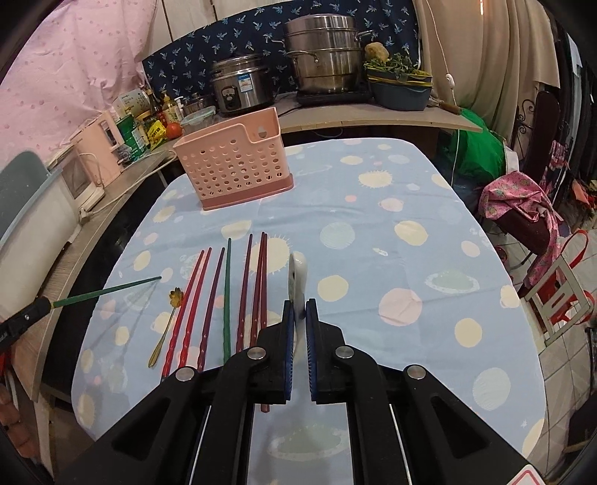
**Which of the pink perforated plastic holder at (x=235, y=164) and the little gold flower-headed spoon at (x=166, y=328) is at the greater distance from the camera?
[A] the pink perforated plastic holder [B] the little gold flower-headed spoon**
A

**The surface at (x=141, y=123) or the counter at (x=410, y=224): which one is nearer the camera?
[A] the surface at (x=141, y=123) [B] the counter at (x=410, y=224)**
B

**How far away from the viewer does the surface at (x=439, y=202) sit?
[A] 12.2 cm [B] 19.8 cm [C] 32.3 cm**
C

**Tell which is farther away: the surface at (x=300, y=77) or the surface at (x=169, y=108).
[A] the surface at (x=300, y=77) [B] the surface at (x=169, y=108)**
B

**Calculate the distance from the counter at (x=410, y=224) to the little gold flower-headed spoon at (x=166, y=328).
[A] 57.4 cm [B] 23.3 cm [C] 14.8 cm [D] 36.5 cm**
D

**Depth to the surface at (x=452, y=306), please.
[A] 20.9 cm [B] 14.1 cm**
A

